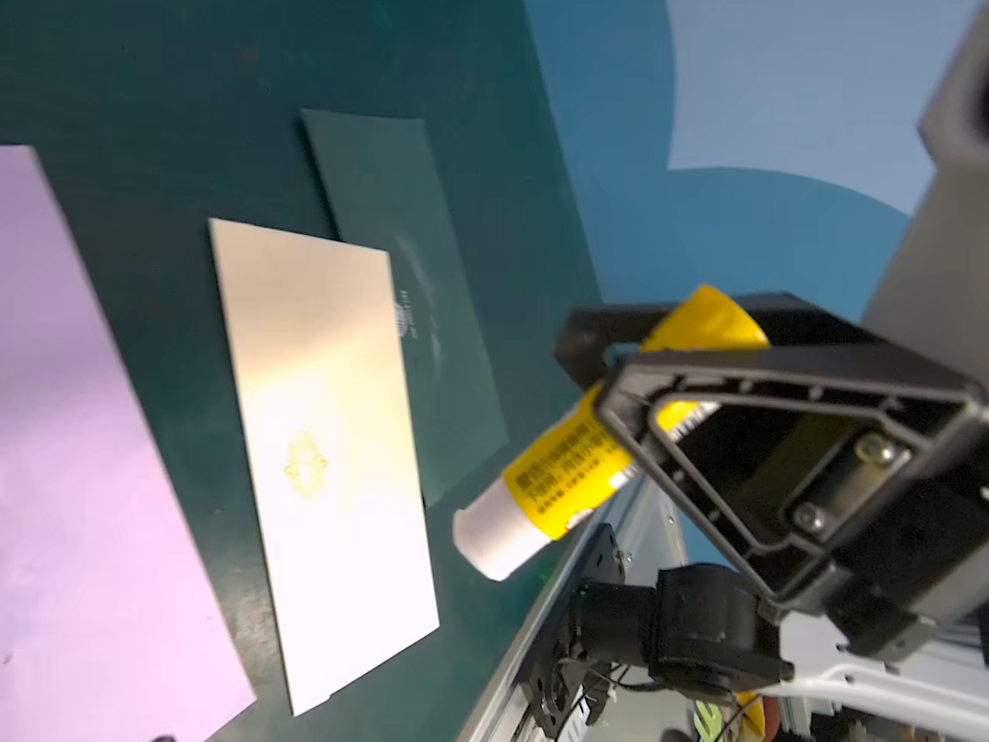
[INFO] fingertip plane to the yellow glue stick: 0.07 m
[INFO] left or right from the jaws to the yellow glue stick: right
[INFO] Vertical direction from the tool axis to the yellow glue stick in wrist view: up
